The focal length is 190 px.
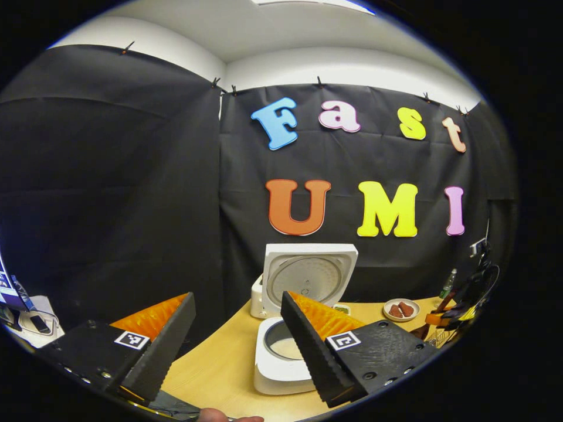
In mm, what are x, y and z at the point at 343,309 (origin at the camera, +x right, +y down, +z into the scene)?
(286, 461, 662)

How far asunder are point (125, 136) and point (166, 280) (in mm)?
710

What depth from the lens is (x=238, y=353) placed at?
399mm

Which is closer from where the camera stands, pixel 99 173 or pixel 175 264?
pixel 99 173

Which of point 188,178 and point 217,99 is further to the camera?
point 217,99

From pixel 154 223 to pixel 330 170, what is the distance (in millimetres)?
855

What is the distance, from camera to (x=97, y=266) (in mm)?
382

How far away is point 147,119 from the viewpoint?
53.7 cm

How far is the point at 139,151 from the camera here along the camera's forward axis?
1.769 ft

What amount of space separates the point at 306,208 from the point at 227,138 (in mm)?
636

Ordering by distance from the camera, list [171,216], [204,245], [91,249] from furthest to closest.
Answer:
[204,245], [171,216], [91,249]

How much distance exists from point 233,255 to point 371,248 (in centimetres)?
72.4

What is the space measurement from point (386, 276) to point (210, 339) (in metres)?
0.836

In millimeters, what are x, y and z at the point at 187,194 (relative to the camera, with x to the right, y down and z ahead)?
(-428, -90, 777)

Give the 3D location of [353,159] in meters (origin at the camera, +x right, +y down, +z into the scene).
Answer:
(0.379, -0.294, 0.875)

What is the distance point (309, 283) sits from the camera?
1.459ft

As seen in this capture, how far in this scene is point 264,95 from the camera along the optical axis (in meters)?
0.959

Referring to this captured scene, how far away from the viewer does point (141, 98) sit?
475 mm

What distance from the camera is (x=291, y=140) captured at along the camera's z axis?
946mm

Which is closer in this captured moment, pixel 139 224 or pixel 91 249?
pixel 91 249

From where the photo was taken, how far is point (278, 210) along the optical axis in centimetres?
94.2

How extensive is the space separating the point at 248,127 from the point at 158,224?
77.6cm

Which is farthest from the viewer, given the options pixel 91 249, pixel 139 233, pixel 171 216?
pixel 171 216
